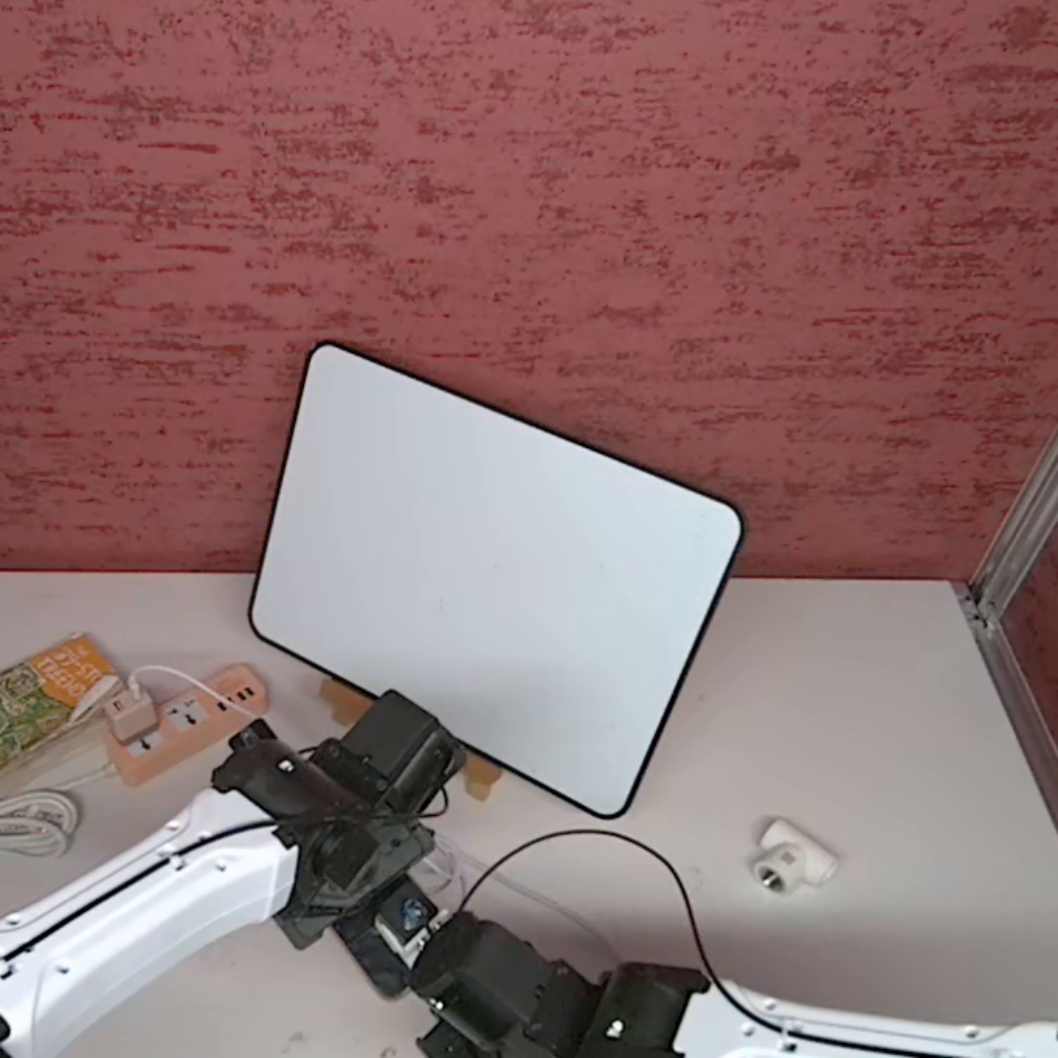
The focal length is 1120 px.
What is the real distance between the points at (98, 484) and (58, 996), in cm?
80.0
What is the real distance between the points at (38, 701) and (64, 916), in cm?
63.7
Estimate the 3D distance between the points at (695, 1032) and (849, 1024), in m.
0.075
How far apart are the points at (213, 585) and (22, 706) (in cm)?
25.4
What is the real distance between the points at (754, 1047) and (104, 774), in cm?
68.8
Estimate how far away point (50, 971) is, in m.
0.478
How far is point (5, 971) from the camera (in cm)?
46.8
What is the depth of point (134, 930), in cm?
50.8
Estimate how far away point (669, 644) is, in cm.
89.8
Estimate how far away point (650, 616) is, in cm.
89.1
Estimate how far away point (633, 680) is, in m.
0.919
